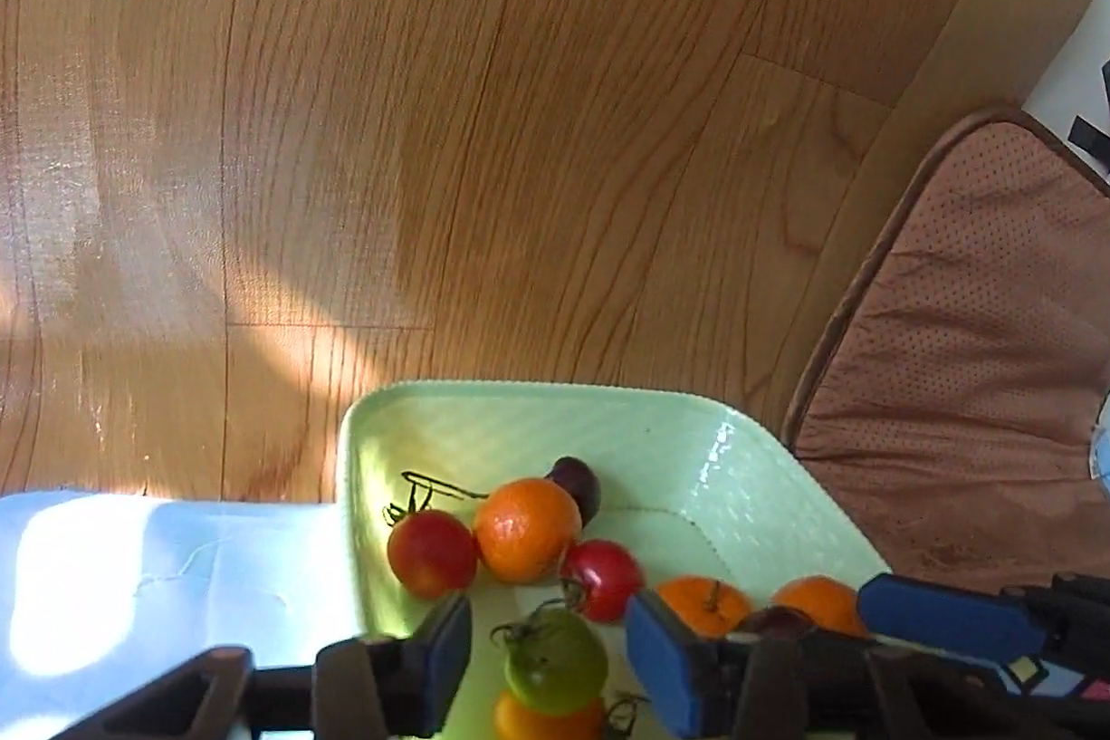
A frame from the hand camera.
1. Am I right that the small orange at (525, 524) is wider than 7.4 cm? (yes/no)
No
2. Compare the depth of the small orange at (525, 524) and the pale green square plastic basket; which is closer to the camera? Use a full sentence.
Between the small orange at (525, 524) and the pale green square plastic basket, the lens is nearest to the small orange.
